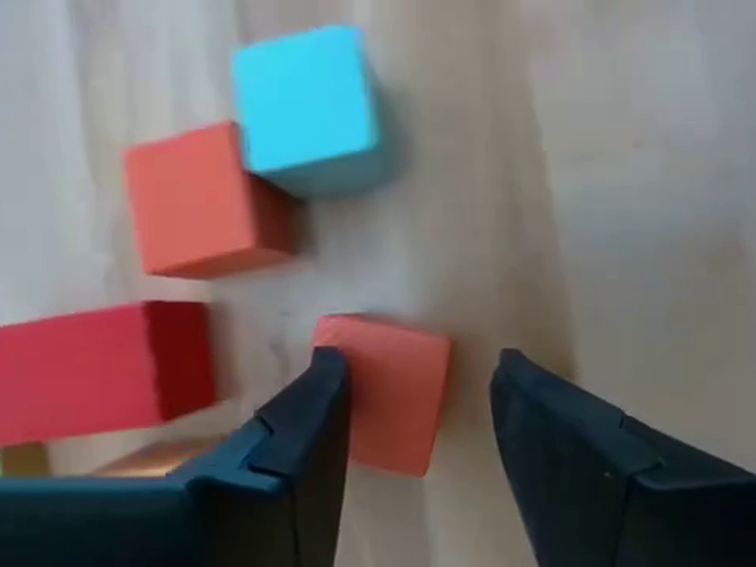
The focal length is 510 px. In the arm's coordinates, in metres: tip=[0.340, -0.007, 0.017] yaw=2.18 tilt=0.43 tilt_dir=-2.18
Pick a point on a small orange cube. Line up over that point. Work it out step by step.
Small orange cube: at (389, 386)
Where the gripper would land: (418, 376)
Offset right in the image ~ -0.006 m
Offset up in the image ~ -0.001 m
Image right, in the arm's axes = (cos(yaw), sin(yaw)) = (cos(2.18), sin(2.18)) = (-0.572, 0.820)
Image up, in the arm's axes = (-sin(yaw), cos(yaw)) = (-0.820, -0.572)
Move = offset right * image right + offset up * image up = -0.006 * (-0.572, 0.820) + (-0.001) * (-0.820, -0.572) = (0.004, -0.004) m
Target = tip + move = (0.340, -0.007) + (0.004, -0.004) = (0.344, -0.011) m
Distance to move = sqrt(0.004**2 + (-0.004)**2) = 0.006 m
Already lined up (within 0.02 m)? 0.006 < 0.02, so yes
